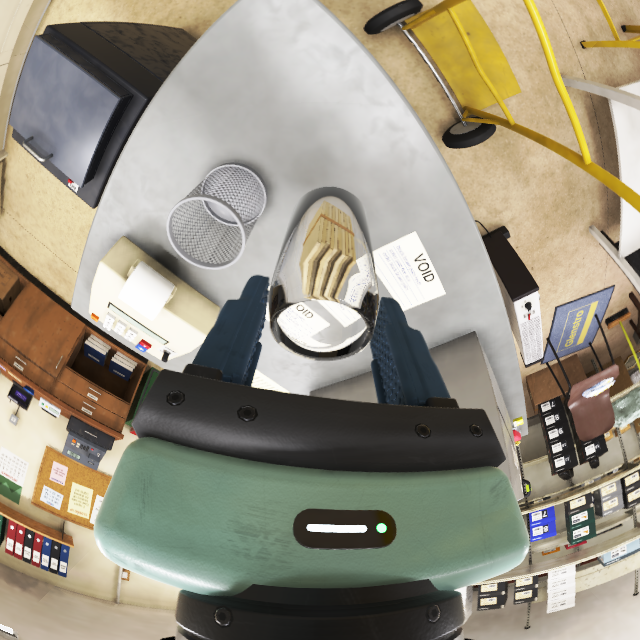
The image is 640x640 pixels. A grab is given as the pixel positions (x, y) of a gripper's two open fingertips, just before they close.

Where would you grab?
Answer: [[180, 196], [250, 244]]

